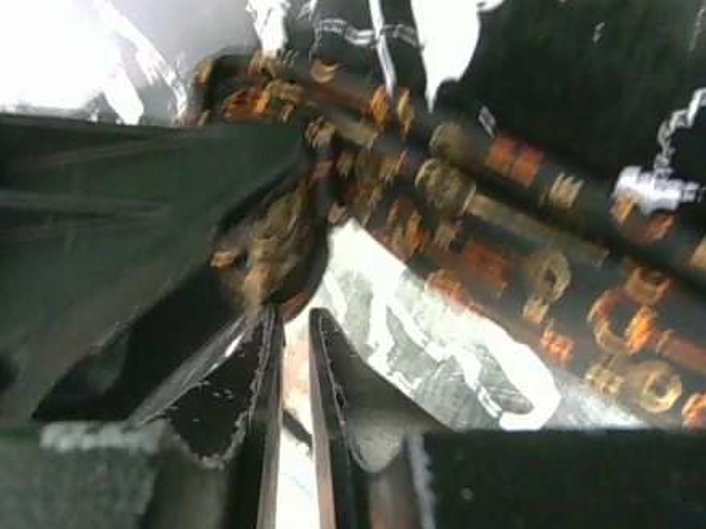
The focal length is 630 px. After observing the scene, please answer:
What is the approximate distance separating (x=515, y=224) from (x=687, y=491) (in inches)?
3.35

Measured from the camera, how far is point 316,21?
0.127m

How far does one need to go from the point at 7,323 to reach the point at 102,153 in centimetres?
4.6

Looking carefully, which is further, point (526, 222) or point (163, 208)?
point (163, 208)

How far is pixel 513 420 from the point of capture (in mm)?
176

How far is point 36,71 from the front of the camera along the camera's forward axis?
285 millimetres

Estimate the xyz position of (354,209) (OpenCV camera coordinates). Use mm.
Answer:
(0, -13, 151)

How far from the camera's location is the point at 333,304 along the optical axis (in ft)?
0.690

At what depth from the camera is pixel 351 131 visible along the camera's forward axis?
0.428 ft

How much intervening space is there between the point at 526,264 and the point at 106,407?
103 millimetres

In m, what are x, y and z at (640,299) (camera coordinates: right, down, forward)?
(0.047, 0.006, 0.107)

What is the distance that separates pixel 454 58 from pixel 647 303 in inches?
2.04

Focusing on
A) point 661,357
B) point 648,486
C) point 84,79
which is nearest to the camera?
point 648,486

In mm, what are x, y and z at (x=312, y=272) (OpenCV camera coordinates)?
(-10, 2, 161)

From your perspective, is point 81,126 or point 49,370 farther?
point 81,126

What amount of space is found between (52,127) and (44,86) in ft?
0.585

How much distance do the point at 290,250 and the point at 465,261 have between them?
0.043m

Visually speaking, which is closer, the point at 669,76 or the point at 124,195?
the point at 669,76

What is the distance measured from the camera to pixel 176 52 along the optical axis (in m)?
0.177

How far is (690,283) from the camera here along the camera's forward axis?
101 millimetres

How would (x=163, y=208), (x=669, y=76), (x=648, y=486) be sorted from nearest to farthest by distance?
(x=648, y=486), (x=669, y=76), (x=163, y=208)

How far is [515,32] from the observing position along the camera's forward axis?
98 millimetres

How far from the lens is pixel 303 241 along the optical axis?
0.154 meters
